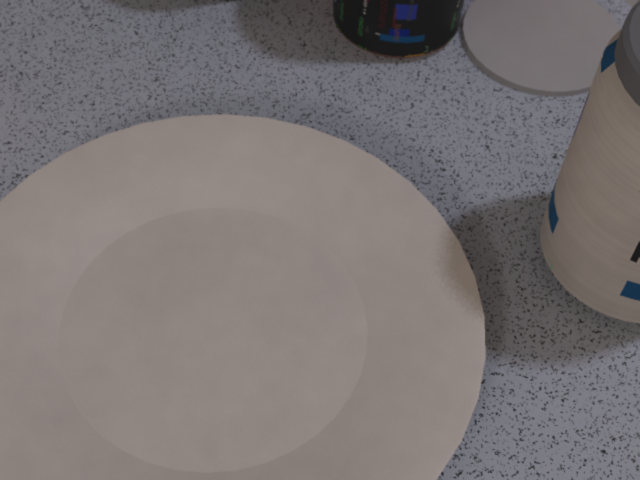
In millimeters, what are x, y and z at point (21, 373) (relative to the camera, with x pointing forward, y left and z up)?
(415, 126, -56)

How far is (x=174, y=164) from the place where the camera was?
48.5cm

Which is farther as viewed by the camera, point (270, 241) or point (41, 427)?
point (270, 241)

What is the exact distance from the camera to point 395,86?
0.54 m

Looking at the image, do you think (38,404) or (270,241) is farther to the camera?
(270,241)

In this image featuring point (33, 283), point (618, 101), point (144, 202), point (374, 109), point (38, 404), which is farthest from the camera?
point (374, 109)

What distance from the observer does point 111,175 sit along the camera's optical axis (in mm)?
477

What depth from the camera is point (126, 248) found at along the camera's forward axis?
46.2 cm

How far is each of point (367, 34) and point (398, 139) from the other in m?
0.07

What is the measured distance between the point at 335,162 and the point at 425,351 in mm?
112

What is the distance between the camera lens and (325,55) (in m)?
0.55

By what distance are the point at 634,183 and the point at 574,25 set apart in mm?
213

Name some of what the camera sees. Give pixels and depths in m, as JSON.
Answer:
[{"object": "coaster", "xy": [539, 43], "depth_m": 0.560}]

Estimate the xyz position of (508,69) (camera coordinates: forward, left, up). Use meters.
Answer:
(0.546, -0.105, 0.095)

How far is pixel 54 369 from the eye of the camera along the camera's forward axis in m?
0.42

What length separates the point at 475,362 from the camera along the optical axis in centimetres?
41.9

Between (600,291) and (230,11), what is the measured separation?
27.1 cm

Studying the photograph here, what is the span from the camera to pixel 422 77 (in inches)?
21.46
